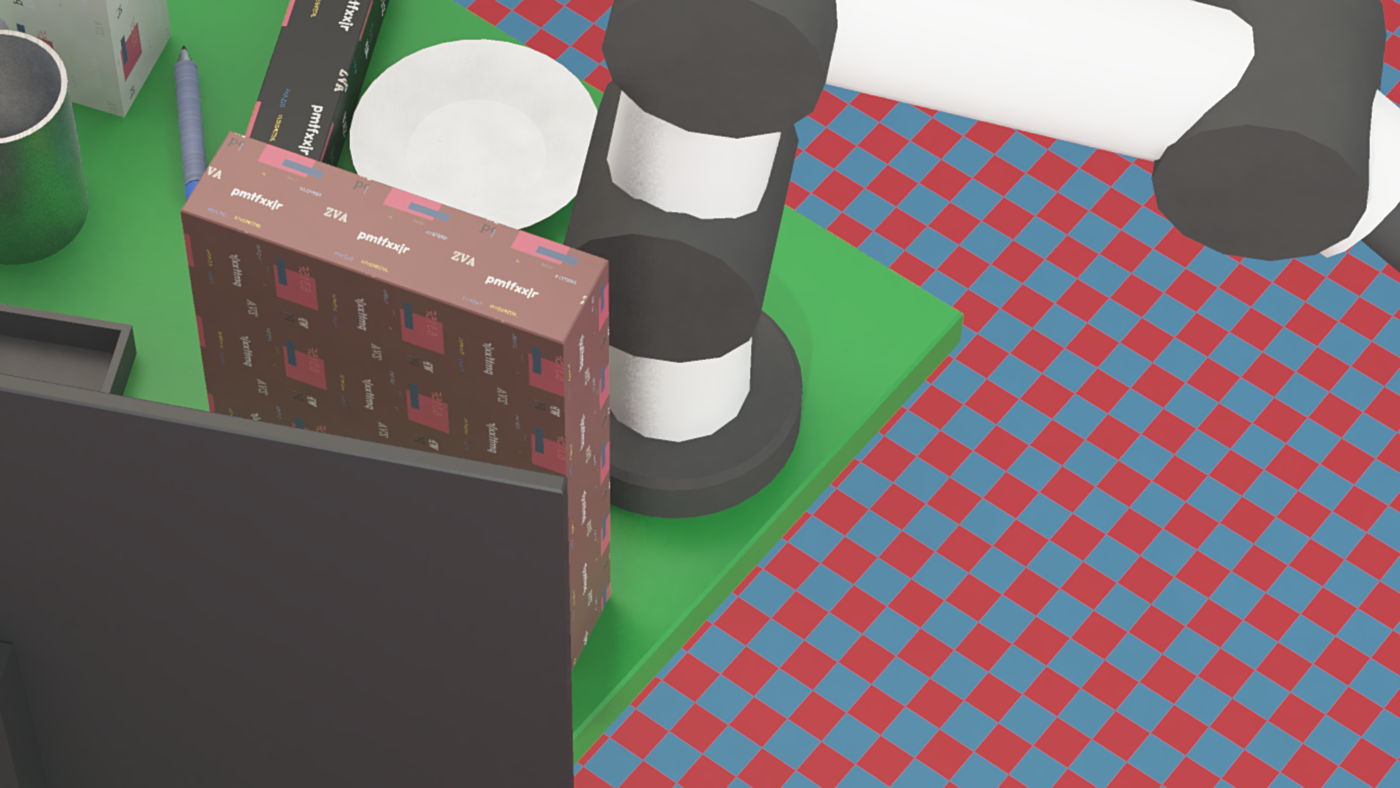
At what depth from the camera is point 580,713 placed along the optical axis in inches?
82.30

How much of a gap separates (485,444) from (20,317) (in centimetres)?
36.5

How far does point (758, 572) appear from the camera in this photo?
3.18 m

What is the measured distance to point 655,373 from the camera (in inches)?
82.65

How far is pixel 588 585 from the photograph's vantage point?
2.08 metres

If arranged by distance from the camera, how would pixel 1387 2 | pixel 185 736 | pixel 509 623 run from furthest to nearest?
pixel 1387 2, pixel 185 736, pixel 509 623

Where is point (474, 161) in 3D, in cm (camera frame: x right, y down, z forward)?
(-12.7, -13.1, 229.2)

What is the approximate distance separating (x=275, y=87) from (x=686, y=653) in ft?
3.18

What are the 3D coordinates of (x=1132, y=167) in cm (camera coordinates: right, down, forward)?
(36.4, -19.1, 342.0)

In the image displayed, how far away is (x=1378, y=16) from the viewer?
2.01 metres

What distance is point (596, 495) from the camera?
2.03 meters

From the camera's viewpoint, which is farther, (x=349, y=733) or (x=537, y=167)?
(x=537, y=167)

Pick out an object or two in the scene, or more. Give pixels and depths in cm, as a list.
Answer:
- box (405, 330): 190.9 cm
- plate (477, 130): 230.5 cm

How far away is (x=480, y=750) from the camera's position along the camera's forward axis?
177.5 centimetres

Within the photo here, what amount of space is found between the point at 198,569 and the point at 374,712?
11.6cm

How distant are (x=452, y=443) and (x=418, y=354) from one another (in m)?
0.07

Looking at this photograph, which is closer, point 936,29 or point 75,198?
point 936,29

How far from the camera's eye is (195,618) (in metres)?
1.73
